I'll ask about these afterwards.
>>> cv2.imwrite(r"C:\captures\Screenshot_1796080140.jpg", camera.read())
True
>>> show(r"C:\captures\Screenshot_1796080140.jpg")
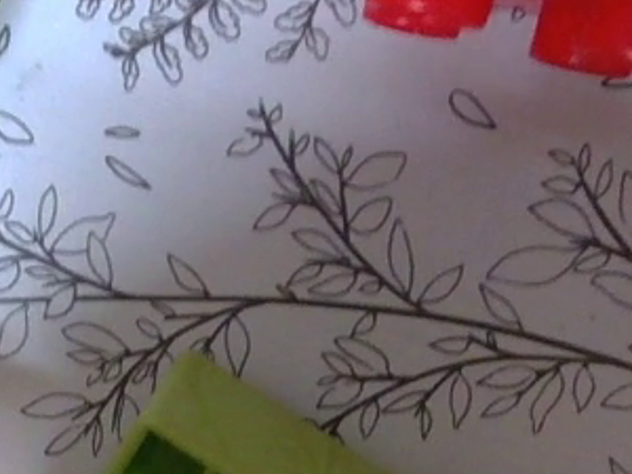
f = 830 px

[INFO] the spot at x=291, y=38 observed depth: 0.087 meters.
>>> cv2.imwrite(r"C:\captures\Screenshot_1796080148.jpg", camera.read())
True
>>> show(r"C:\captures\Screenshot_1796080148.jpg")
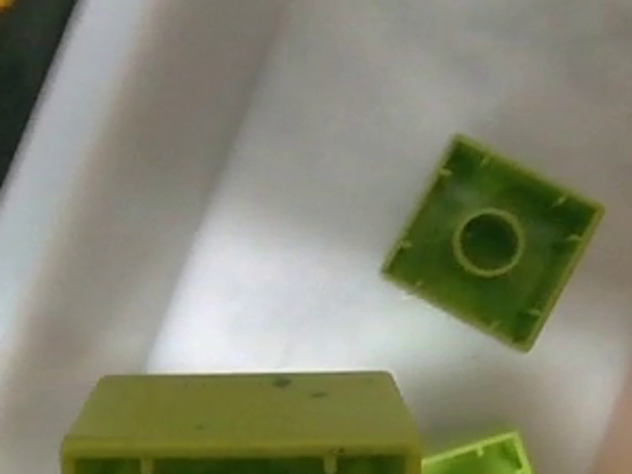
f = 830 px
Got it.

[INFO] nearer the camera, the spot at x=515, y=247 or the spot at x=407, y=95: The spot at x=515, y=247.
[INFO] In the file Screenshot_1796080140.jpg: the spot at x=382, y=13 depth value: 0.065 meters.
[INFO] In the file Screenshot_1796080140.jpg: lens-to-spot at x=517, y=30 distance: 0.086 meters.
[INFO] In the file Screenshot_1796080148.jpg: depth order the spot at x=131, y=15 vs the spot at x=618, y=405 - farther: The spot at x=618, y=405.
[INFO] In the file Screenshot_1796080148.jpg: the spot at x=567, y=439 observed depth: 0.180 meters.
